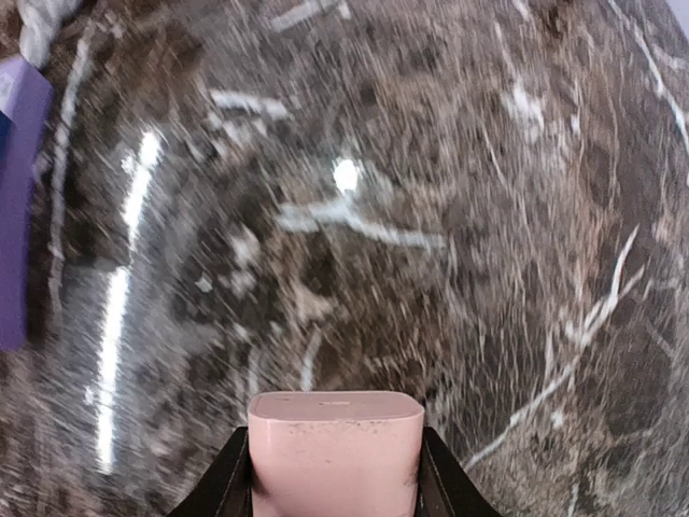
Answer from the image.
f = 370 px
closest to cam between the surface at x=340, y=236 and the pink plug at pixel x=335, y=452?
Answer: the pink plug at pixel x=335, y=452
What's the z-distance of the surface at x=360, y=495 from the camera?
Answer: 7.1 centimetres, roughly.
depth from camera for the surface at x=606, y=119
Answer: I'd estimate 17.2 centimetres.
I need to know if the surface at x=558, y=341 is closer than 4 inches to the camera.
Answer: no
